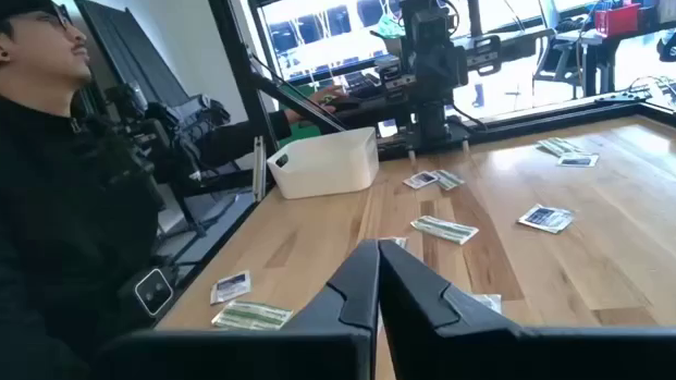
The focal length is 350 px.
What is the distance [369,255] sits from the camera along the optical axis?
0.302ft

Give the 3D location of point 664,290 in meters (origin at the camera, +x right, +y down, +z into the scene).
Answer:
(0.269, 0.083, 0.280)

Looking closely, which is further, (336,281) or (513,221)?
(513,221)

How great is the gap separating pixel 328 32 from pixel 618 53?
7.189 ft

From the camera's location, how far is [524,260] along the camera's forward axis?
14.09 inches

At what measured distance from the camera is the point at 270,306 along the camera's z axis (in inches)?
15.72

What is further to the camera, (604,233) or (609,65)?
(609,65)

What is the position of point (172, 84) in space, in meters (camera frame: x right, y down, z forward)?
(-1.082, -0.691, 2.338)

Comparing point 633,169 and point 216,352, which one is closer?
point 216,352

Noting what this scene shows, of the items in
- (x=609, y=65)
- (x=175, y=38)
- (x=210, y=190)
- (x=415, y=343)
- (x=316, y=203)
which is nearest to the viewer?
(x=415, y=343)

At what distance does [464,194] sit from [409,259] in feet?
1.54

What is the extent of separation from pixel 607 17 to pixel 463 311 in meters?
2.76

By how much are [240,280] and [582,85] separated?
9.207 ft

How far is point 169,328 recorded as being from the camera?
1.345 ft

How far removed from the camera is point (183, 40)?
8.718 feet

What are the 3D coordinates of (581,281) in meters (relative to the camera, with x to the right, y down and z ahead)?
(0.222, 0.083, 0.312)

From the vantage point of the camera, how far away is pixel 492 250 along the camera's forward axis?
1.266 ft

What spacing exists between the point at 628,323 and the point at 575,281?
5.6 cm

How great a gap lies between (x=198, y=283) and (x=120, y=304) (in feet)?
0.31

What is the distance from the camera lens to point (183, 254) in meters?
0.57

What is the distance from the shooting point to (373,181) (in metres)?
0.66

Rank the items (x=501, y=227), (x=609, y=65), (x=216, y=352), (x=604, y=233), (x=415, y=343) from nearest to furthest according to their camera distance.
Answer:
(x=216, y=352) → (x=415, y=343) → (x=604, y=233) → (x=501, y=227) → (x=609, y=65)

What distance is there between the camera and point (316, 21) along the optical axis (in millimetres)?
3158
